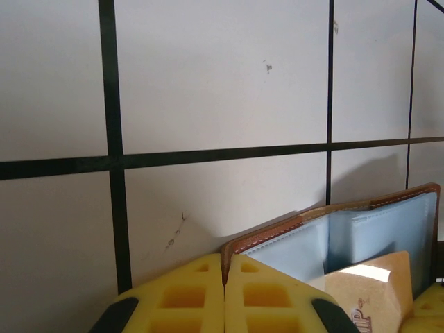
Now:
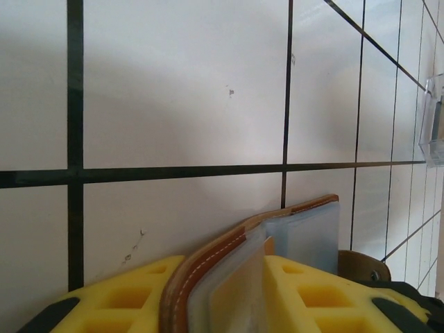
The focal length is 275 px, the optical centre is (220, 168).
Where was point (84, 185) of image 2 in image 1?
[125, 171]
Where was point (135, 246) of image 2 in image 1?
[178, 231]
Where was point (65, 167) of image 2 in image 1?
[106, 153]
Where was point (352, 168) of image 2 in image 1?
[405, 145]
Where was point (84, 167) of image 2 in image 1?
[124, 153]
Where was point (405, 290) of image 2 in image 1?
out of view
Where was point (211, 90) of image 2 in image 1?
[248, 67]
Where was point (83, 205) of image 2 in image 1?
[125, 190]
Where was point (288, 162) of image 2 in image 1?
[333, 141]
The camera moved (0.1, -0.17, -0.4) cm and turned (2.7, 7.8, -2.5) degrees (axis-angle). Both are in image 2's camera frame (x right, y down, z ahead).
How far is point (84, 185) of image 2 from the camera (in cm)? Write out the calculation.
Match in image 1: (125, 171)
Lens distortion: small
Corrected for the turn = (125, 171) rotated by (-2.7, -7.8, 2.5) degrees = (80, 179)
Disparity in y = 179 − 185 = -6 px, too small to triangulate
Depth ≈ 7.4 cm
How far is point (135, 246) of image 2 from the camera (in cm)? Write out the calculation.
Match in image 1: (178, 231)
Lens distortion: small
Corrected for the turn = (178, 231) rotated by (-2.7, -7.8, 2.5) degrees = (135, 244)
Disparity in y = 244 − 246 = -2 px, too small to triangulate
Depth ≈ 8.5 cm
